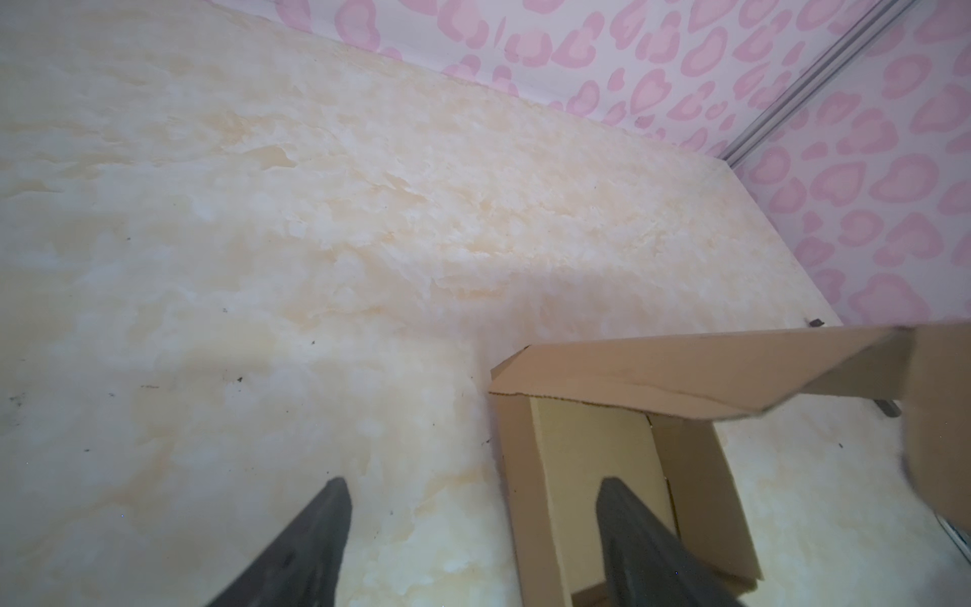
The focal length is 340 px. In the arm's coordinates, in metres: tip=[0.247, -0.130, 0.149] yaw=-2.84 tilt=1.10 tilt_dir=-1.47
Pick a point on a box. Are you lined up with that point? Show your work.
Box: at (587, 456)
Where the gripper would land if lowered vertically: (384, 528)
Error right in the picture: about 0.152 m
Error up in the picture: about 0.046 m
Picture right, in the arm's axes = (cos(yaw), sin(yaw)) = (cos(-2.84), sin(-2.84)) = (-0.955, -0.297)
Picture up, in the arm's axes = (-sin(yaw), cos(yaw)) = (0.297, -0.955)
Move = error right * picture right + error up * picture up = 0.152 * (-0.955, -0.297) + 0.046 * (0.297, -0.955) = (-0.131, -0.089) m
New position = tip + move = (0.247, -0.130) + (-0.131, -0.089) = (0.116, -0.219) m
Distance to move = sqrt((-0.131)^2 + (-0.089)^2) = 0.158 m
Lined up (within 0.02 m)? 0.158 >= 0.02, so no
